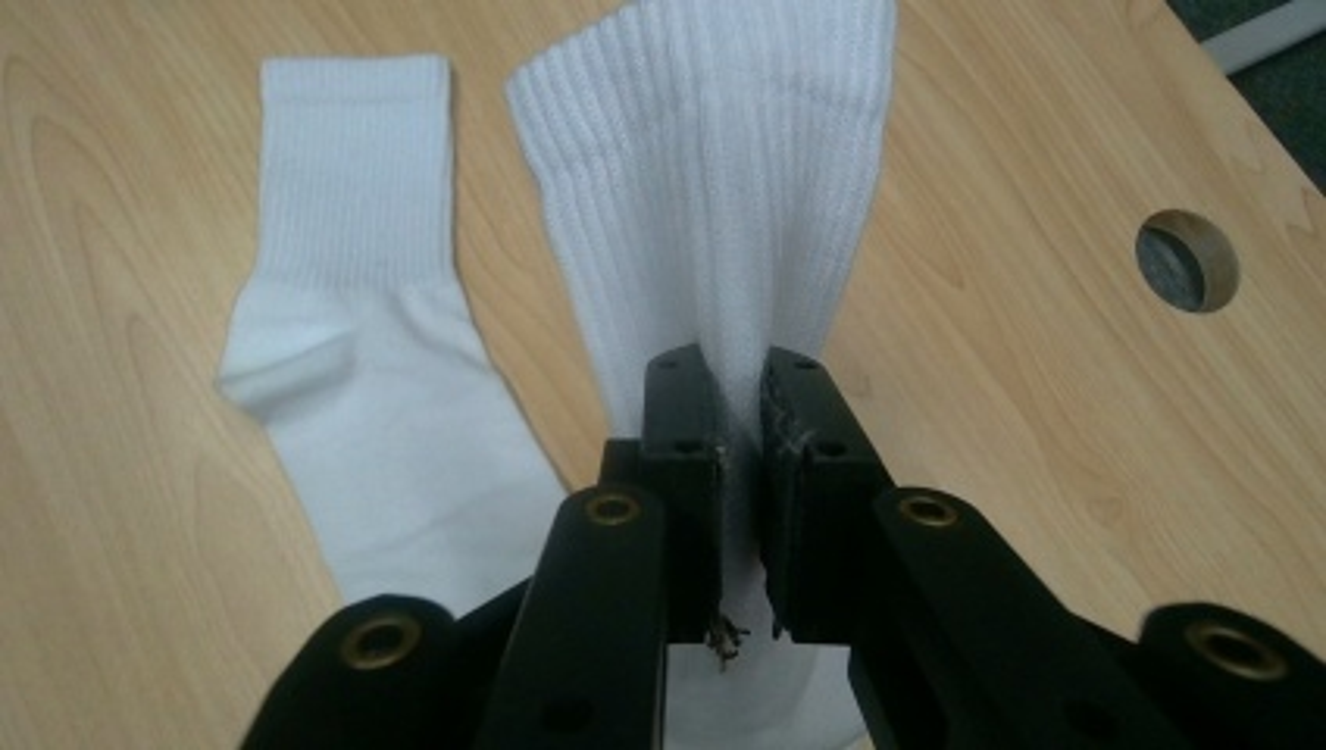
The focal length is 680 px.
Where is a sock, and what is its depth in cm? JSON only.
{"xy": [358, 367], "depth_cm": 24.3}
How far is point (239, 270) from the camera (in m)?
0.250
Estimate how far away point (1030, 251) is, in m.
0.294
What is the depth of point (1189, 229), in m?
0.309
